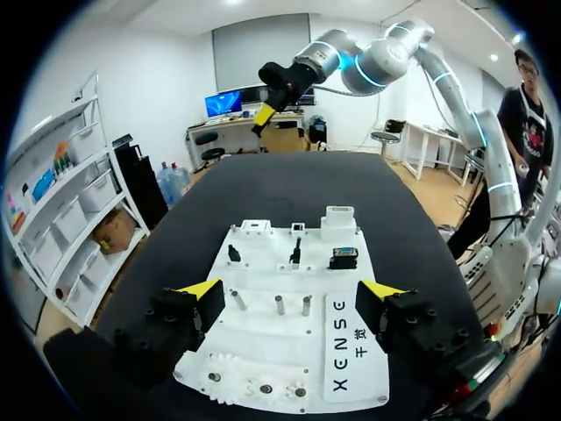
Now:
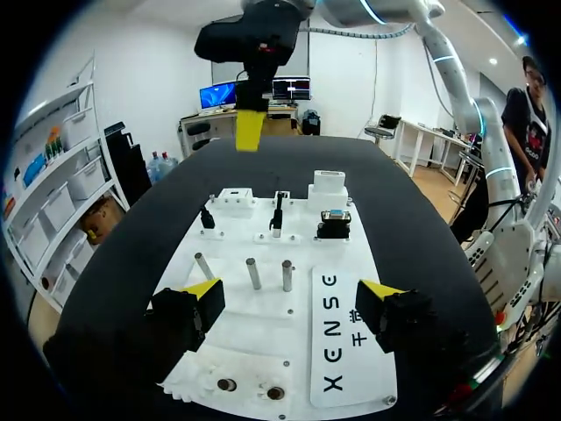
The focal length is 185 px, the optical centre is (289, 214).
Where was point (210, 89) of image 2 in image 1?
[216, 97]
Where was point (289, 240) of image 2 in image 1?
[306, 271]
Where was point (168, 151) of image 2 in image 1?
[177, 161]
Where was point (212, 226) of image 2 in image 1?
[238, 260]
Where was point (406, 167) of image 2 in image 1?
[413, 170]
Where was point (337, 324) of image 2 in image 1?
[345, 340]
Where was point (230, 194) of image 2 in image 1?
[251, 226]
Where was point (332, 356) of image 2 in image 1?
[340, 365]
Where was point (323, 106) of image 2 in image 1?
[328, 111]
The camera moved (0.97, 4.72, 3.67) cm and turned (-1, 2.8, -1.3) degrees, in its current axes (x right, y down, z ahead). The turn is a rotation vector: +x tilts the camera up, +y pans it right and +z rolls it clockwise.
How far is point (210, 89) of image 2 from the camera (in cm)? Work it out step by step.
Same point in image 1: (216, 97)
Lens distortion: too large to triangulate
Estimated depth: about 230.1 cm
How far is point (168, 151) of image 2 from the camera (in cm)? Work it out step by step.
Same point in image 1: (177, 161)
Lens distortion: too large to triangulate
Estimated depth: about 204.4 cm
